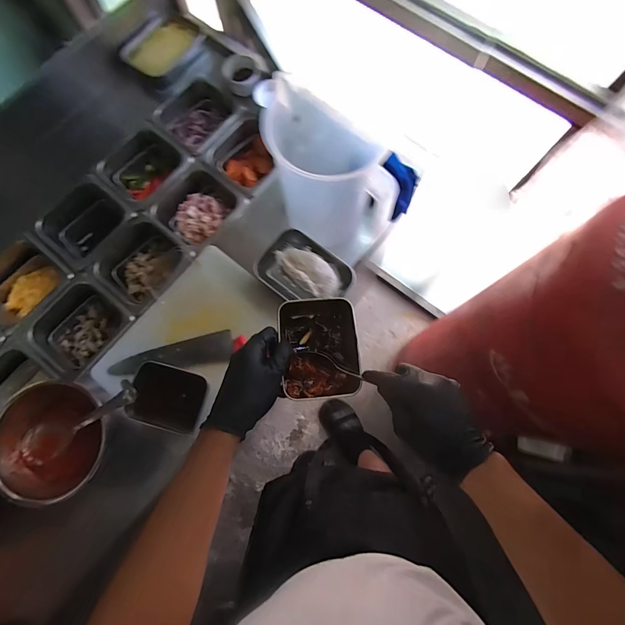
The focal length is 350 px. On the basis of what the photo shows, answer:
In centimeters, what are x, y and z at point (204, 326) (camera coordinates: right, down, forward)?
(-23.5, 3.1, 76.4)

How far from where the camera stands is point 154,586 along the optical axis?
34.6cm

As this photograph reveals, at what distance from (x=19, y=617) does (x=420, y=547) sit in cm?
69.6

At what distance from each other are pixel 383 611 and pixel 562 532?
0.179 metres

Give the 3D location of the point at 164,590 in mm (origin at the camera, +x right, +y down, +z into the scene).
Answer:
(-147, 276, 348)

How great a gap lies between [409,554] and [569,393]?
353 mm

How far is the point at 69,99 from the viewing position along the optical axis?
0.793 meters

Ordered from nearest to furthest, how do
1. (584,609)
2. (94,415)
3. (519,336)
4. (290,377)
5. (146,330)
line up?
(584,609), (290,377), (519,336), (94,415), (146,330)

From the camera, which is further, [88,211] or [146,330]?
[88,211]

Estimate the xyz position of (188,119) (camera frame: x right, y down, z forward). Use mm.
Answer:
(-304, -472, 856)

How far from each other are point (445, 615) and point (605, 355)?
1.119 ft

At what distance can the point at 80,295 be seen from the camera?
2.461ft

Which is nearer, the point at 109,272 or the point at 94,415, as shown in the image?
the point at 94,415

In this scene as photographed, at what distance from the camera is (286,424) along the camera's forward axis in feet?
4.540

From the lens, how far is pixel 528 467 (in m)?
1.051

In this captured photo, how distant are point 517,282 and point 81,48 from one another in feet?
3.329

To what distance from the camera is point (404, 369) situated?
0.411 metres

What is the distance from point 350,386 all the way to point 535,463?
3.000 ft

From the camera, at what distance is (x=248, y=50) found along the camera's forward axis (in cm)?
83.7

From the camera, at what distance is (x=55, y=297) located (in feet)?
2.394

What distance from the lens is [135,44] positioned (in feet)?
2.579

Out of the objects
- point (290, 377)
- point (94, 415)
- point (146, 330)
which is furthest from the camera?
point (146, 330)

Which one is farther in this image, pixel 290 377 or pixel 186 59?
pixel 186 59
